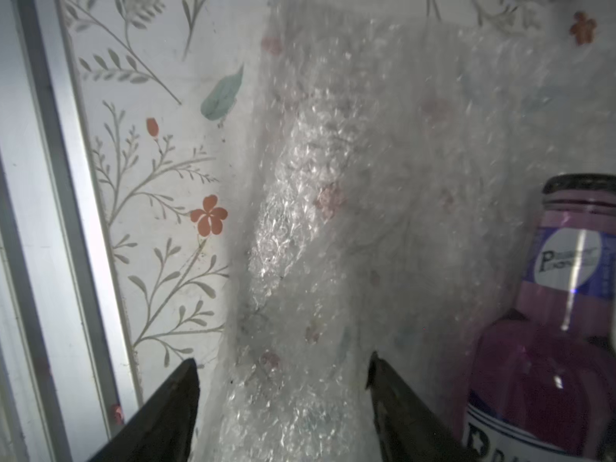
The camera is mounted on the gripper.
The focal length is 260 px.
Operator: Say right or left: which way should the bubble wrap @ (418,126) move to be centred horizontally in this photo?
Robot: left
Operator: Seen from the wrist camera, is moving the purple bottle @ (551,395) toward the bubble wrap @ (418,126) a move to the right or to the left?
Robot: left
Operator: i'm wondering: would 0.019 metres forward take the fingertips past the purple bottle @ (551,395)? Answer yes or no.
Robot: Yes
